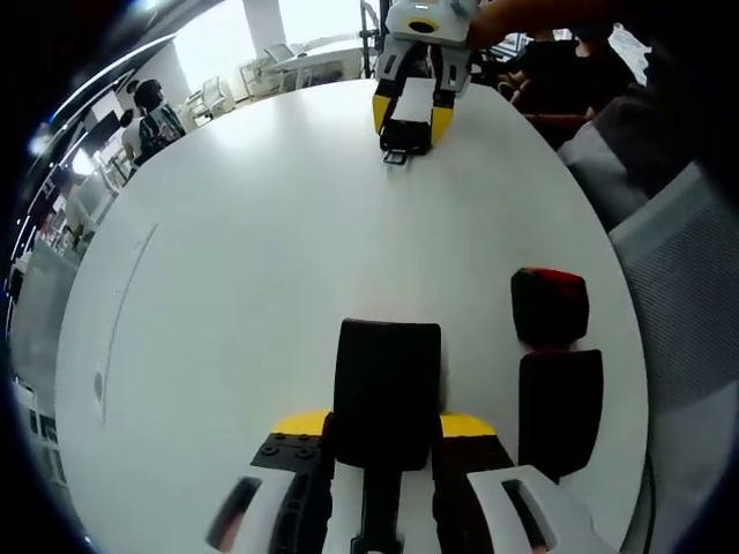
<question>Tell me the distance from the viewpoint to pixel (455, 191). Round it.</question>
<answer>Roughly 8 in.</answer>
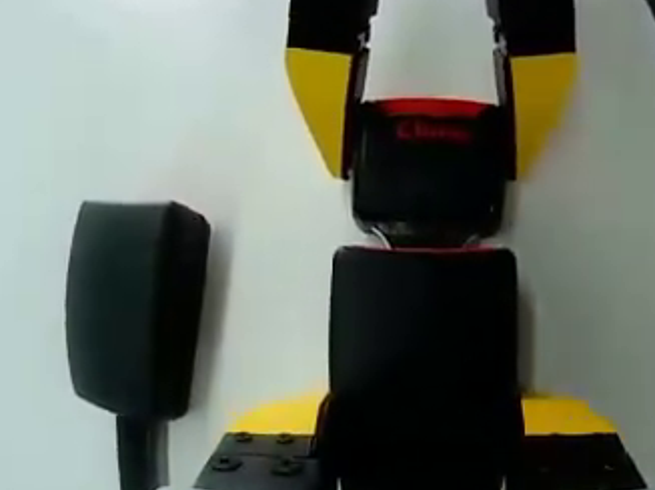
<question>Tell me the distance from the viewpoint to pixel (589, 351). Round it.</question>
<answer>Roughly 5 in.</answer>
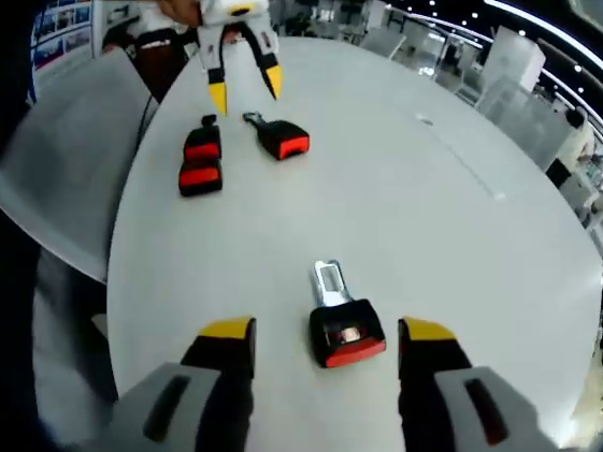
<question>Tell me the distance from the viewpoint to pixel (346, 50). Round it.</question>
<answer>Roughly 41 in.</answer>
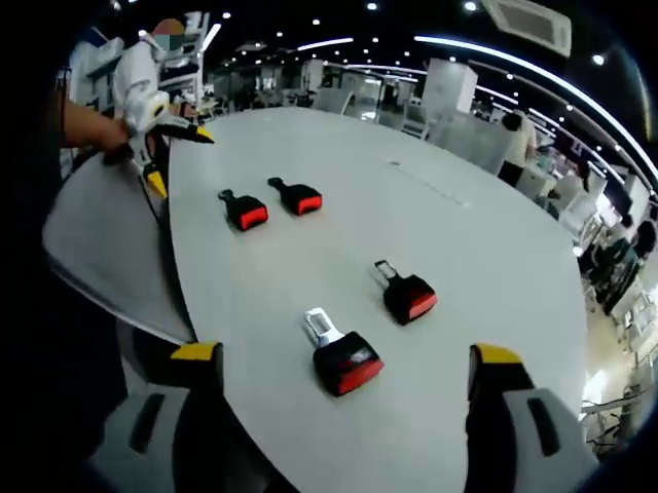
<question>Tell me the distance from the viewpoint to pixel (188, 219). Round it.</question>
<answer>Roughly 12 in.</answer>
